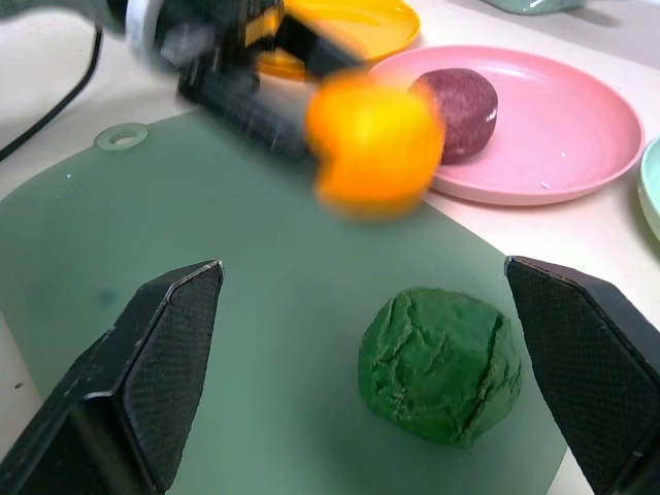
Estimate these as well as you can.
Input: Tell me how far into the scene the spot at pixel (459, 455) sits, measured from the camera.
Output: 15.0 cm.
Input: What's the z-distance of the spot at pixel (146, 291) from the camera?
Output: 7.5 cm.
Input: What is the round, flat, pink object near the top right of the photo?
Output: A pink plate
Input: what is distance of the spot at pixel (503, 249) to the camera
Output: 22.4 cm.
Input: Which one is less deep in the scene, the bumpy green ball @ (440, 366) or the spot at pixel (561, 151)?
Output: The bumpy green ball @ (440, 366).
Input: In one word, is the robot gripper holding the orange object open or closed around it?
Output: Closed
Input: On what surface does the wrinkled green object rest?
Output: A dark green mat
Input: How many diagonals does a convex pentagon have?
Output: A convex pentagon has five diagonals.
